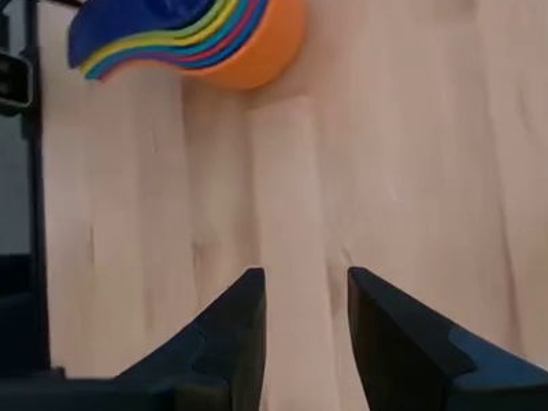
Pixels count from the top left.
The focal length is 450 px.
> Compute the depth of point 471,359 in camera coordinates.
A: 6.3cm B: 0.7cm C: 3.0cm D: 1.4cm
A
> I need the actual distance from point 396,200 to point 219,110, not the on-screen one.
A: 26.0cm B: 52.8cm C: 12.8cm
C
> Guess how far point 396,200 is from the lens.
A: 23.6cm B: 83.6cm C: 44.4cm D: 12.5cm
A
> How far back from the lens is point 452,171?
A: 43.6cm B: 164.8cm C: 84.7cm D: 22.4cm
D
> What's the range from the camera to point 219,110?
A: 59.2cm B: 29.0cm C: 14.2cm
B
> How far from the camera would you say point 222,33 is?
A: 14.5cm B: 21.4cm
B
